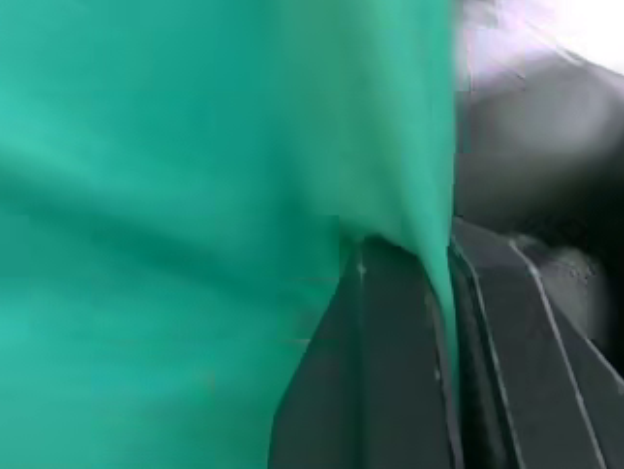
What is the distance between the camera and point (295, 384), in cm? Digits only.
7.0
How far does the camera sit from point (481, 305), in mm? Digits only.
72
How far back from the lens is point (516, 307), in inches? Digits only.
2.8
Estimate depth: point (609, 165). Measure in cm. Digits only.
36.4
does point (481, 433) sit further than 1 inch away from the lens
Yes.
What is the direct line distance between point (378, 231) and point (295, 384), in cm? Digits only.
1.9
